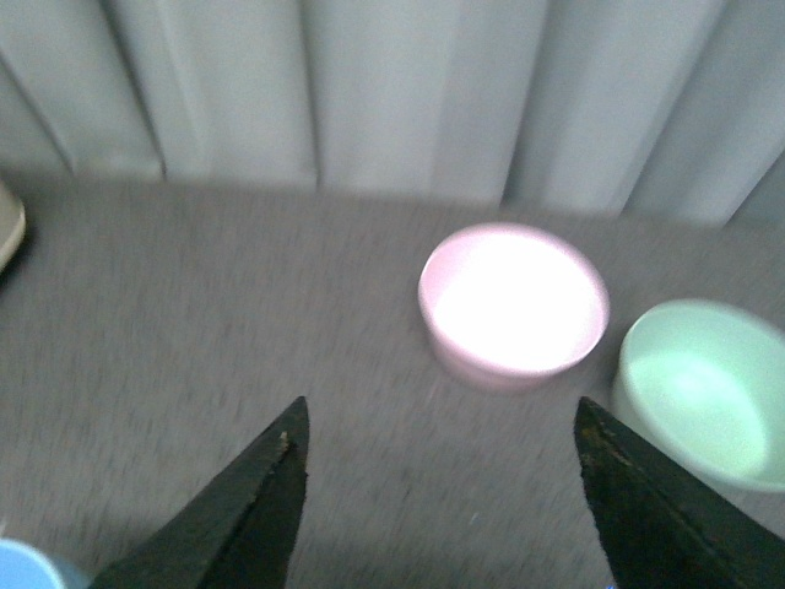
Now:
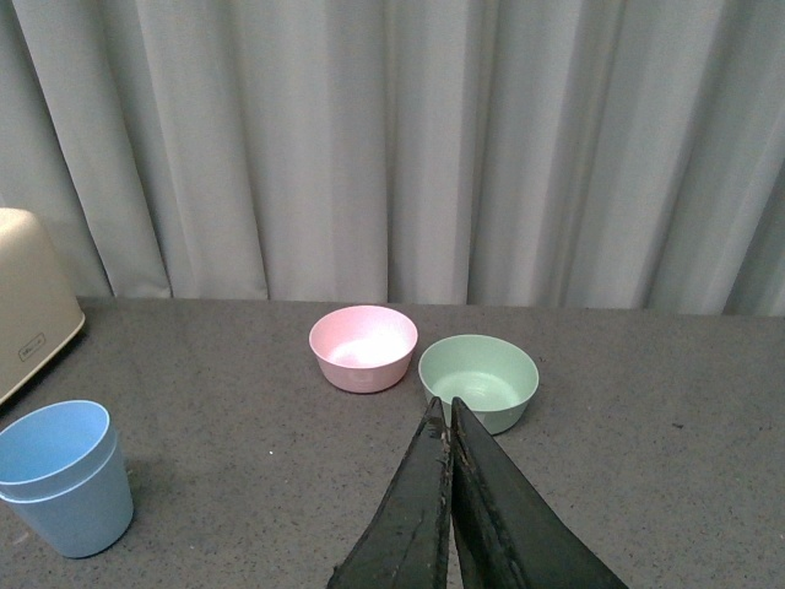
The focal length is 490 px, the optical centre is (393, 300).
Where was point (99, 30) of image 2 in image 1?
out of view
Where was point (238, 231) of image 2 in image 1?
[275, 72]
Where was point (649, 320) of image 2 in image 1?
out of view
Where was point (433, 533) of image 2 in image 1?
on the gripper
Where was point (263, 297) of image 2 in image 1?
[310, 180]
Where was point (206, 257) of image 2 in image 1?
[219, 115]
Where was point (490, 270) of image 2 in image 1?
[674, 160]
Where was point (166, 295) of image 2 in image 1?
[155, 168]
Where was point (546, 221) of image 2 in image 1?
out of view
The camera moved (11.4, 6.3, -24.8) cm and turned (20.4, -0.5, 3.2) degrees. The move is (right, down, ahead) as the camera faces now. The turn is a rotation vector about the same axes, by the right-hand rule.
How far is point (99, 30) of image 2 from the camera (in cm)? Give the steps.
In image 1: out of view, so can't triangulate
Depth by eye ≈ 52.8 cm
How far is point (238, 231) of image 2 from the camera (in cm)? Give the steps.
In image 1: (275, 72)
Lens distortion: small
Corrected for the turn = (275, 72) rotated by (-20.4, 0.5, -3.2) degrees = (283, 267)
Disparity in x = 283 − 238 = 45 px
Pixels from centre = 283 − 393 = -110 px
Depth = (focal length × move right − pixels from centre × move ahead) / disparity = (490 × 11.4 − (-110) × (-24.8)) / 45 = (5586 − 2728) / 45 = 2858 / 45 = 63.5 cm
